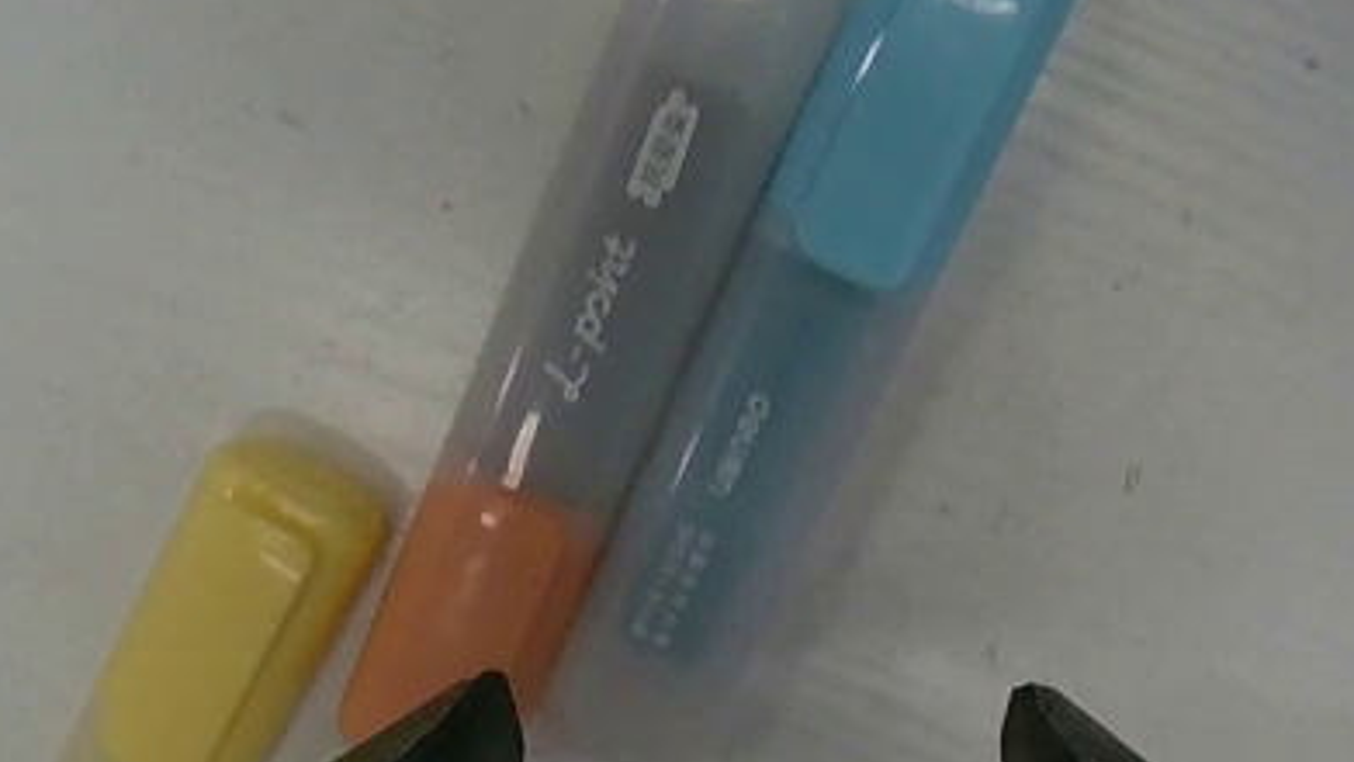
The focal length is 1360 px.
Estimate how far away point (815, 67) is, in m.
0.163
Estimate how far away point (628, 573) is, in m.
0.174
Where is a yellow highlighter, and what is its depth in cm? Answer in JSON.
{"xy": [264, 566], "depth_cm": 16.9}
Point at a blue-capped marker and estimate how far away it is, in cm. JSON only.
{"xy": [957, 19], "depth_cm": 15.1}
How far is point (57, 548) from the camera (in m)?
0.183
